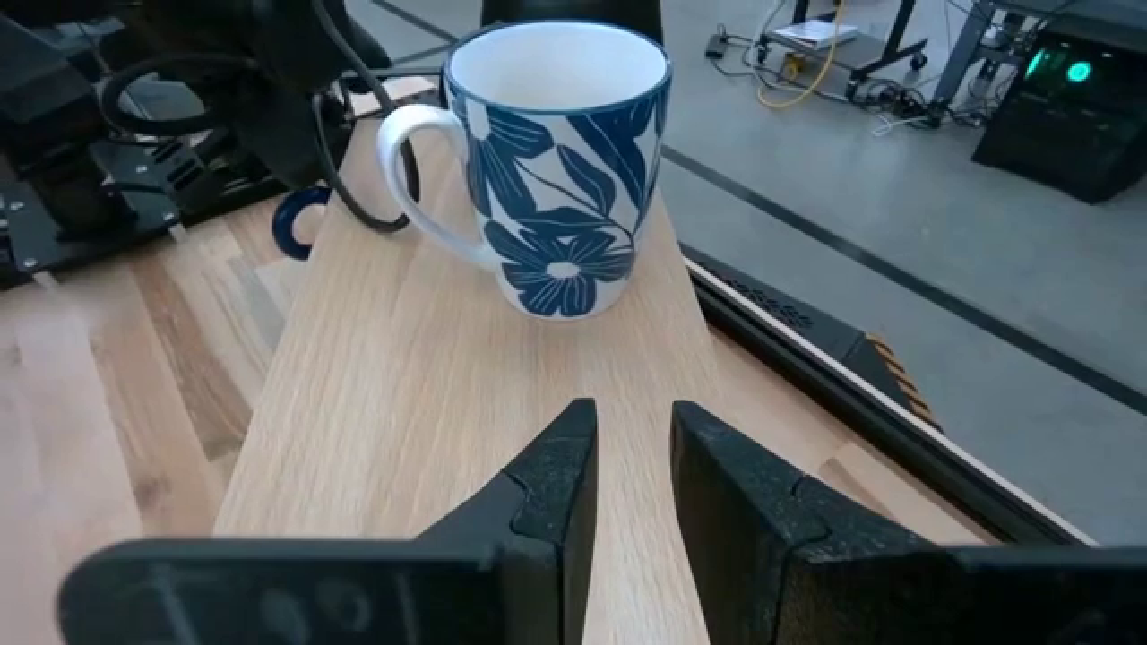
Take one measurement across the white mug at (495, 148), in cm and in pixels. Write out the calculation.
True size ≈ 9.6 cm
Edges: (386, 119), (651, 191)
Apparent size = √((651 − 386)² + (191 − 119)²) = 275 px
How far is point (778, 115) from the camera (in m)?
2.41
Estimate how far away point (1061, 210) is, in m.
1.90
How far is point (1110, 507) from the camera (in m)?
1.15
